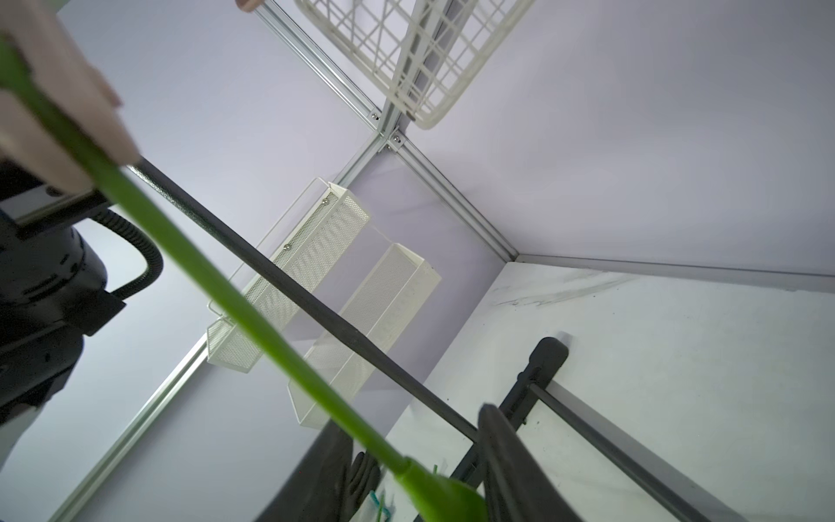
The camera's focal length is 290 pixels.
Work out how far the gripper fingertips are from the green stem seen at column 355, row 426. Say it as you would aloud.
Thirty-one millimetres

